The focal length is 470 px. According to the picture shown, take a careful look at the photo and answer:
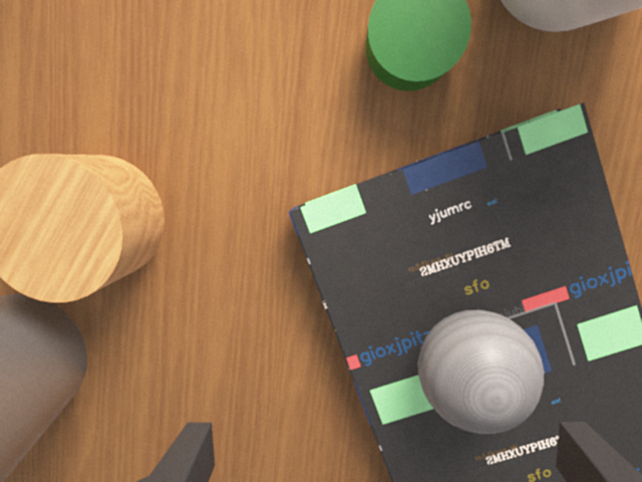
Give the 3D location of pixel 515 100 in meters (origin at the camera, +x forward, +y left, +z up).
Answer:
(0.193, -0.080, 0.058)

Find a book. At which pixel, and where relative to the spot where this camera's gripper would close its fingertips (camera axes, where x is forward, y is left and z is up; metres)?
(501, 255), offset (0.068, -0.055, 0.044)

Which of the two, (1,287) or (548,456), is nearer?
(548,456)

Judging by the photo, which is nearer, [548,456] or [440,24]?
[440,24]

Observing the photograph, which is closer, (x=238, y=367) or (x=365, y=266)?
(x=365, y=266)

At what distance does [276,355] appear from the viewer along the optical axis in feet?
0.72

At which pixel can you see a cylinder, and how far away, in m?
(416, 40), 0.168 m

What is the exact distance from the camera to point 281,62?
0.643 ft

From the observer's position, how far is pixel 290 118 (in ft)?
0.66

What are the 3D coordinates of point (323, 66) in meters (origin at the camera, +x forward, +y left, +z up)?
(0.195, -0.001, 0.073)

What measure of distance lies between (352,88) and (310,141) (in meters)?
0.03

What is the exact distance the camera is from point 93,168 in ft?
0.57

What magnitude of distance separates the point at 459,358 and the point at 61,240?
0.484 feet

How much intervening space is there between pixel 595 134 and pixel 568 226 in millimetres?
45

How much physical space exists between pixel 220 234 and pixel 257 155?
3.9 cm

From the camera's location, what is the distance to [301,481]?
0.750ft

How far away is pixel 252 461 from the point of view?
22.8 centimetres

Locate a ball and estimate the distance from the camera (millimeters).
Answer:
(480, 372), 150 millimeters

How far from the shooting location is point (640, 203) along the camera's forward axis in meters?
0.20

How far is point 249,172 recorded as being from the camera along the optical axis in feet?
0.67
